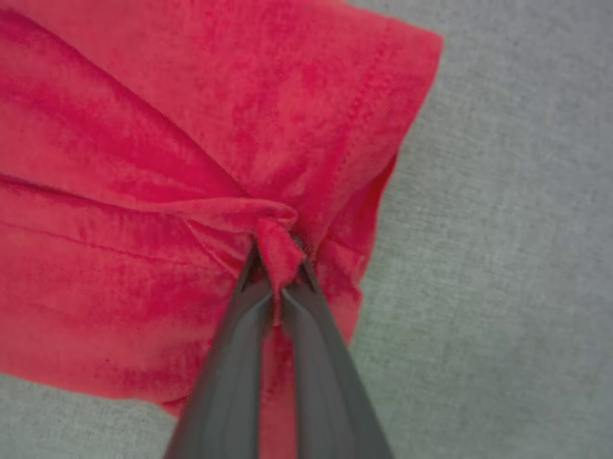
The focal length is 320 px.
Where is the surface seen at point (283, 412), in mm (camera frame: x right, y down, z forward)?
(-8, 59, 101)

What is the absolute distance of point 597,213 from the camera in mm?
121

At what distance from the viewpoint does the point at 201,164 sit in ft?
0.304

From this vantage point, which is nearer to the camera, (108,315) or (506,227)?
(108,315)

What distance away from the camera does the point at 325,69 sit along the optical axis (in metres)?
0.091

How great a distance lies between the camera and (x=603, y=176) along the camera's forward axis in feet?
0.396

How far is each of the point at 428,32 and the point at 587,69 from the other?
0.239ft

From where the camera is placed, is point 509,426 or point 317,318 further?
point 509,426

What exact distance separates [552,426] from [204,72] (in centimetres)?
17.8

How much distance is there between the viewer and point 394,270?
0.110 meters

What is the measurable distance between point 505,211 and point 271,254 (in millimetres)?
84

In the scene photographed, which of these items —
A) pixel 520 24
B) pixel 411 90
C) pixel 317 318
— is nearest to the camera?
pixel 317 318

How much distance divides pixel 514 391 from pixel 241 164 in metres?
0.128

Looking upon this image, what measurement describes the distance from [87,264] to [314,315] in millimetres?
73

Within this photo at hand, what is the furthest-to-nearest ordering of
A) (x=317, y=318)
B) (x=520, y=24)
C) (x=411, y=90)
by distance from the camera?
(x=520, y=24), (x=411, y=90), (x=317, y=318)

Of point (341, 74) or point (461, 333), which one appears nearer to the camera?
point (341, 74)

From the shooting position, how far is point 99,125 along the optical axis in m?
0.088

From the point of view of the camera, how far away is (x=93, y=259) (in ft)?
0.295

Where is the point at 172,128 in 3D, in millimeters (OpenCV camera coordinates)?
(-41, -31, 91)

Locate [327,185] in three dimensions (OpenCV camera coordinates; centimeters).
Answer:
(0.6, -1.3, 9.4)

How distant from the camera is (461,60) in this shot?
0.109 metres

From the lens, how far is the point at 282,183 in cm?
9.4

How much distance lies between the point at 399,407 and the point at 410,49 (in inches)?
4.62
